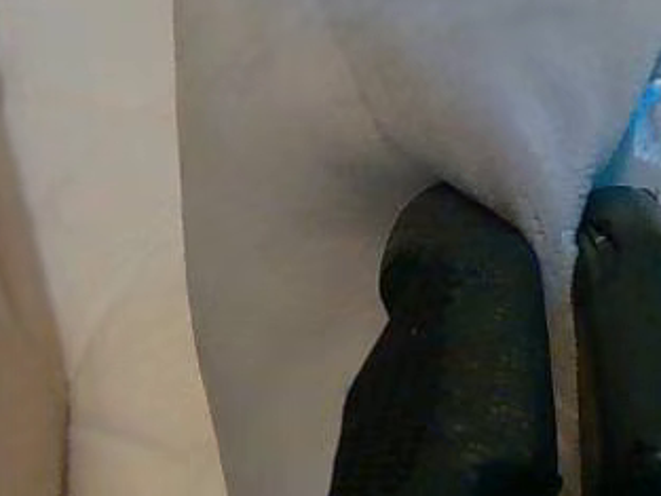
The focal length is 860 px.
Q1. Need the farther of point [311, 123] and point [558, 336] from the camera.
A1. Checking point [311, 123] against point [558, 336], the farther from the camera turns out to be point [311, 123].

Q2. Tell me the distance from the viewpoint to point [41, 115]. I need it in centimeters. No need to be exact.
A2. The z-distance from the camera to point [41, 115] is 55 centimeters.

Q3. How far is point [349, 174] from me, looking through this camera? I need it in centimeters. No need to be exact.
A3. From where the picture was taken, point [349, 174] is about 12 centimeters away.

Q4. depth from camera for point [463, 290]
I need it in centimeters. No need to be exact.
A4. The distance from the camera to point [463, 290] is 7 centimeters.

Q5. Where along the depth axis is point [165, 368], counting from the camera? I need it in centimeters. No need to be exact.
A5. Point [165, 368] appears at a camera distance of 39 centimeters.

Q6. Distance of point [30, 334] from the lens? I need it in centimeters. No need to be exact.
A6. Point [30, 334] is at a depth of 40 centimeters.

